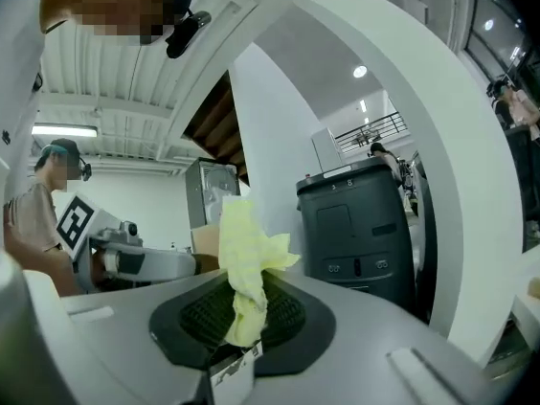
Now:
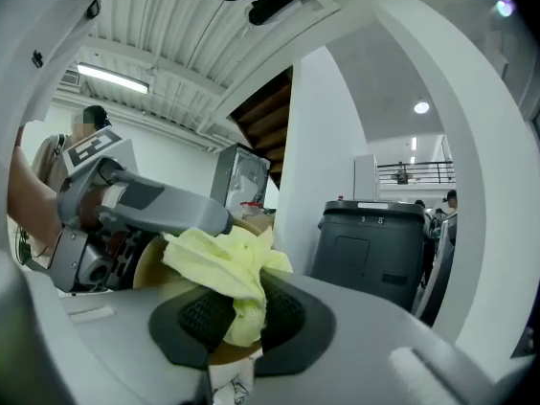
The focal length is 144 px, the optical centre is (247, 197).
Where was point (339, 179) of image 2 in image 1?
[302, 160]
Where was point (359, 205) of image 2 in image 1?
[325, 175]
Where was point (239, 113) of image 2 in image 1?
[192, 129]
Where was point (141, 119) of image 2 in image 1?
[98, 163]
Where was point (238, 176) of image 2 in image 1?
[210, 189]
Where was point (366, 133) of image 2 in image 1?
[315, 111]
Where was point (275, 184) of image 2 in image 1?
[247, 185]
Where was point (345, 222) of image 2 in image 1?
[318, 195]
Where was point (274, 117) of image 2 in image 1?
[225, 123]
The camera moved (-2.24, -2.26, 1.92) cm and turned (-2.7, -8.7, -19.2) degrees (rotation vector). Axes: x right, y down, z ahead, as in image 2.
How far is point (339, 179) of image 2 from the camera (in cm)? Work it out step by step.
Match in image 1: (302, 160)
Lens distortion: too large to triangulate
Estimated depth ~ 129.1 cm
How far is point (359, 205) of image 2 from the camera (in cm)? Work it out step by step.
Match in image 1: (325, 175)
Lens distortion: too large to triangulate
Estimated depth ~ 54.1 cm
